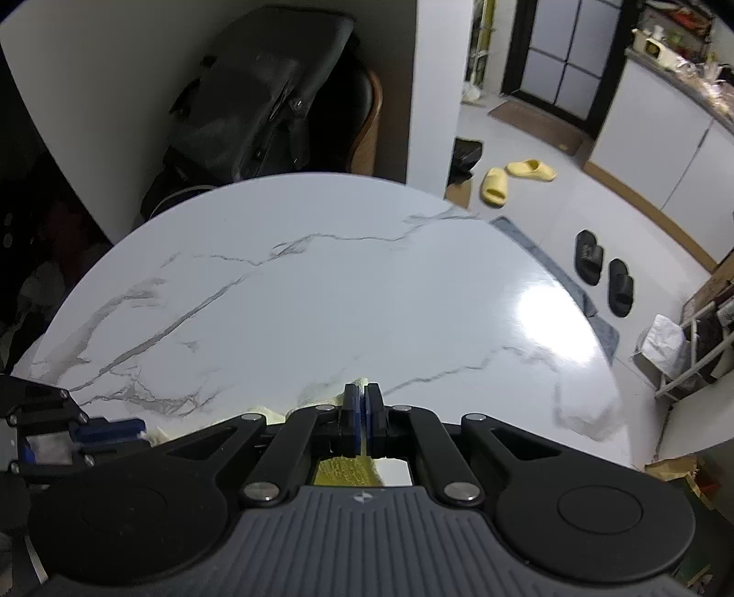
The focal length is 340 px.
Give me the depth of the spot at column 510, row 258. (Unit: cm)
28.6 cm.

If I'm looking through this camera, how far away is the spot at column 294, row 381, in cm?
23.2 cm.

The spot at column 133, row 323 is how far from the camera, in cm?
25.9 cm.

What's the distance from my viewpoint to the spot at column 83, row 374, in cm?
23.2 cm.

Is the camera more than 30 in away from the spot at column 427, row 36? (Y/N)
N.

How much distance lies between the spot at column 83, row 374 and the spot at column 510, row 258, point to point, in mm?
411 mm.

